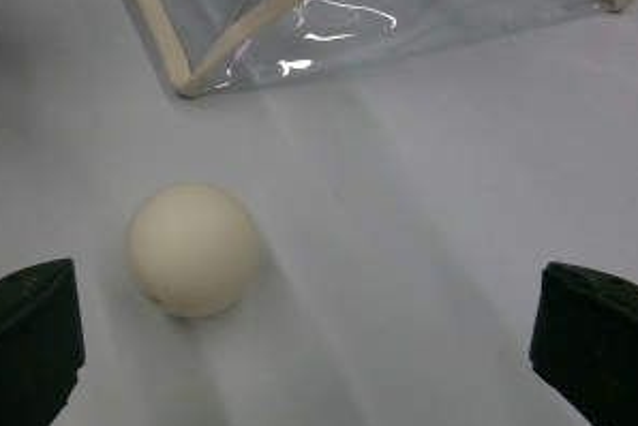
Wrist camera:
In camera coordinates, the bag near (240, 39) has a depth of 180 mm.
In camera coordinates, the white ball near (193, 245) has a depth of 122 mm.
The white ball near (193, 245) is approximately 37 mm in width.
